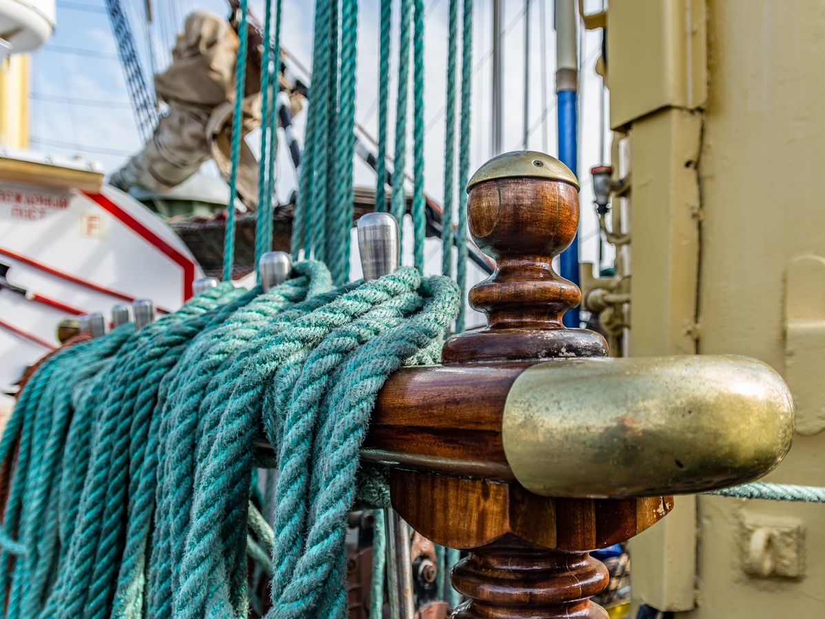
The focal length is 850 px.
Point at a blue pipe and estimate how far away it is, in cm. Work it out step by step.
Pixel: (573, 164)
Edges: (569, 90), (571, 328)
Size in pixels = √((571 − 569)² + (328 − 90)²) = 238 px
Physical size ≈ 51.6 cm
Depth = focal length × physical size / size in pixels = 850 × 51.6 / 238 = 184.3 cm
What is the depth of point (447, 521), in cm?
65.1
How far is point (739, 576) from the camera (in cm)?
136.0
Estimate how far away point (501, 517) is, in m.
0.61
